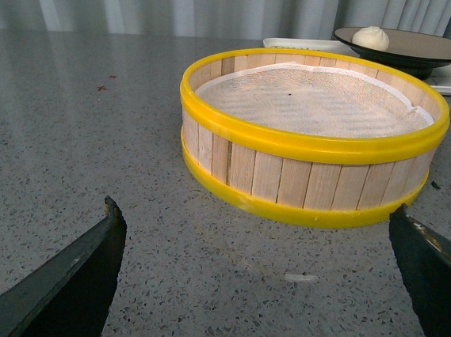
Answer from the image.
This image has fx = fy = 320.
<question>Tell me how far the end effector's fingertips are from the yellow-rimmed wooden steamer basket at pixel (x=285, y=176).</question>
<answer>0.098 meters</answer>
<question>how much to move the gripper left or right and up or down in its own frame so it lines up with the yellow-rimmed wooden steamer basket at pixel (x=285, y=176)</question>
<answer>0.028 meters to the right and 0.040 meters down</answer>
